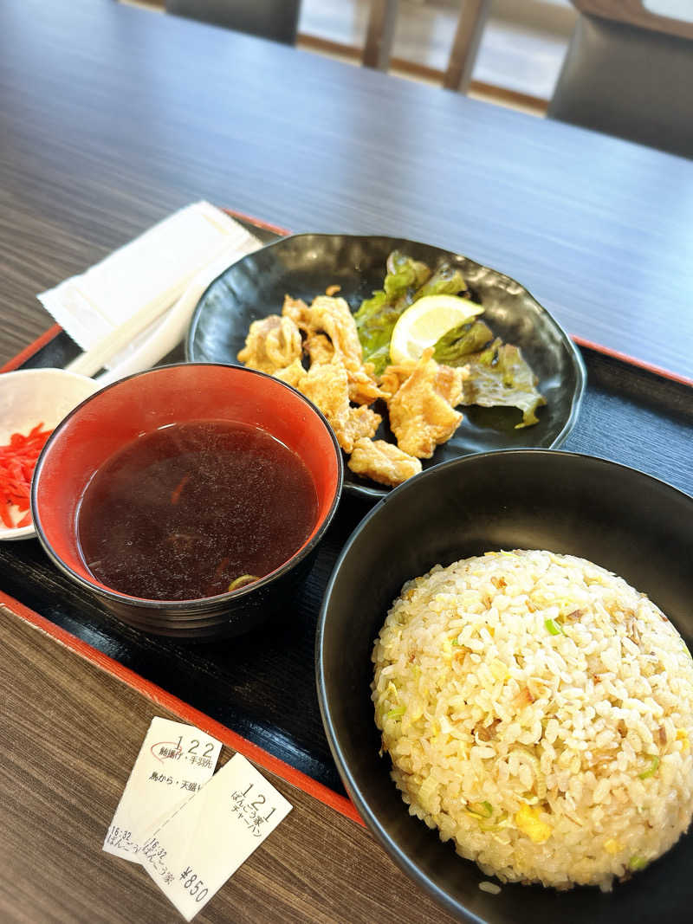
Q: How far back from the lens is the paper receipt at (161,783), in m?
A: ~0.304 metres
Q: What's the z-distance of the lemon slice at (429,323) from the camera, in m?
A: ~0.450 metres
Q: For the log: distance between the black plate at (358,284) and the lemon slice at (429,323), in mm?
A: ~54 millimetres
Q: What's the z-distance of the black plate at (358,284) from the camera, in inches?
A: ~18.8 inches
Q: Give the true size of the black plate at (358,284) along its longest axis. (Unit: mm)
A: ~204 millimetres
